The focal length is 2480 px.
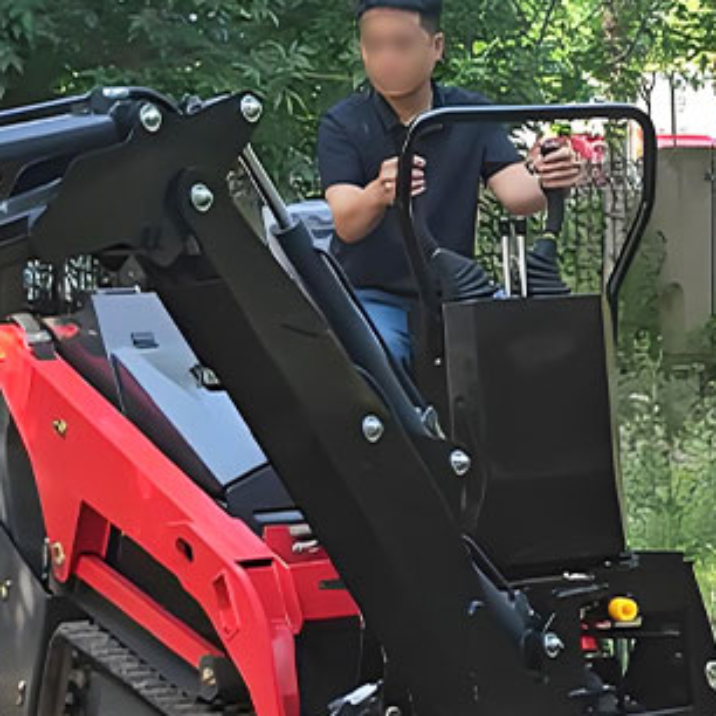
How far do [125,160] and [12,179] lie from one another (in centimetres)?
22

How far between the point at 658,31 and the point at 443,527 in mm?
15076

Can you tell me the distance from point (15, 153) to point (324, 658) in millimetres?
1668

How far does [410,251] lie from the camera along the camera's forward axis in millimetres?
5077

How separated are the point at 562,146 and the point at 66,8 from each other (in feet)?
20.5

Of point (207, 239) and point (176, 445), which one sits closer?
point (207, 239)

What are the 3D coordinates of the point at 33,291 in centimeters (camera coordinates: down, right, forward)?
(-22, -108, 826)

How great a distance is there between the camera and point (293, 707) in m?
5.32

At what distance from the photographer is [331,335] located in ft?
15.6

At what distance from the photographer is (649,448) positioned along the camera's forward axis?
11164 millimetres

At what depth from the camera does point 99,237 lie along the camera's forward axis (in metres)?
4.39

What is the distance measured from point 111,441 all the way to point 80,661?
2.03 ft

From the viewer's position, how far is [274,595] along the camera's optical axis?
17.6 ft

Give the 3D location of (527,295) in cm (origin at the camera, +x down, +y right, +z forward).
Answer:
(-13, 36, 533)

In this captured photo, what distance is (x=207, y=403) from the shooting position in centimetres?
601

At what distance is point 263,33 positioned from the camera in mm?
11491

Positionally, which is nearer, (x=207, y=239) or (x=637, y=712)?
(x=207, y=239)

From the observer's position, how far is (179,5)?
1127 cm

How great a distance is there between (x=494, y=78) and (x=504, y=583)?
8.29m

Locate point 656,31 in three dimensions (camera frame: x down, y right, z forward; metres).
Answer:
(-2.56, 2.34, 19.58)
